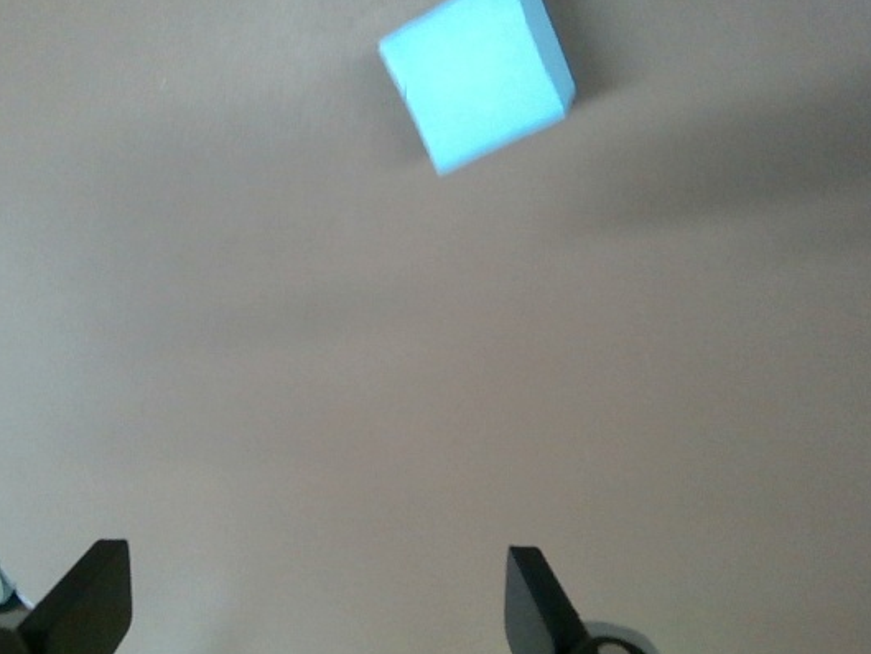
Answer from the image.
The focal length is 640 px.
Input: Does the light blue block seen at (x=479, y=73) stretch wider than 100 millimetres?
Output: No.
